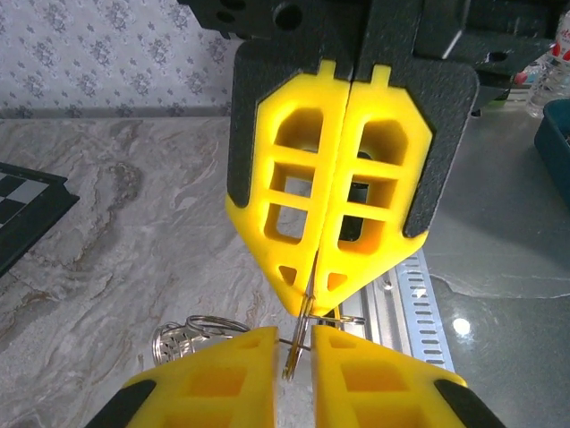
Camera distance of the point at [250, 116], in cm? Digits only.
8.1
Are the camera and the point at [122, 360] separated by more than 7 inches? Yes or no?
yes
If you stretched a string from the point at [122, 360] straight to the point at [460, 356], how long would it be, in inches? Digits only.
14.1
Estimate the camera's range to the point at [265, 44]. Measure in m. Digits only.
0.076
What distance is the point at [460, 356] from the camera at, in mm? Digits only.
363
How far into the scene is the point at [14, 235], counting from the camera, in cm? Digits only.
46.4
